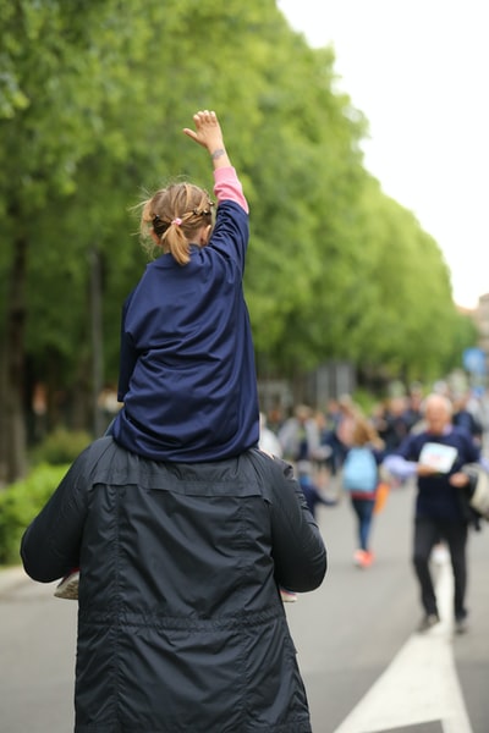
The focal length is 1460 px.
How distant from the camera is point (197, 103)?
22734 millimetres

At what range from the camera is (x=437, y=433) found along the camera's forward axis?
10227 millimetres

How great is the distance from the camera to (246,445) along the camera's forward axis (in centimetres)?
328

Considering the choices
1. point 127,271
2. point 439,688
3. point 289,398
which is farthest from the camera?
point 289,398

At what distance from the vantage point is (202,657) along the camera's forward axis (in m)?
3.14

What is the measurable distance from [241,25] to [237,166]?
2492 mm

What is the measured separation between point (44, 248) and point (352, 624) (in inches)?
591

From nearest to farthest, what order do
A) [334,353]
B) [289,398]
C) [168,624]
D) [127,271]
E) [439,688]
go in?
[168,624]
[439,688]
[127,271]
[334,353]
[289,398]

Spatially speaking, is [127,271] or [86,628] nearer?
[86,628]

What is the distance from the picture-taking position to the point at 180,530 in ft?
10.5

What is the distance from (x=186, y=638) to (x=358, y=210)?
124 feet

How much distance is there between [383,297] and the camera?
188 feet

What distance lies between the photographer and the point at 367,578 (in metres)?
13.5

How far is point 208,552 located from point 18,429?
2113 centimetres

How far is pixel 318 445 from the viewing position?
28.8m

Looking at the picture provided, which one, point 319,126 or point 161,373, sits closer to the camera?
point 161,373

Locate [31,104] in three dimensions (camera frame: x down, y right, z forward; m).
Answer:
(-2.93, -2.39, 16.30)

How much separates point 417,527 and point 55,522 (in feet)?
23.5

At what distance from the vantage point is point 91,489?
10.6 feet

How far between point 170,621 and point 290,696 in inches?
12.8

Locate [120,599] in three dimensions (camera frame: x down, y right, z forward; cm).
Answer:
(51, -27, 320)

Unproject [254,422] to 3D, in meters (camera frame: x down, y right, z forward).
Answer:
(0.13, 0.02, 3.33)

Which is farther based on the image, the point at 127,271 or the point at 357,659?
the point at 127,271
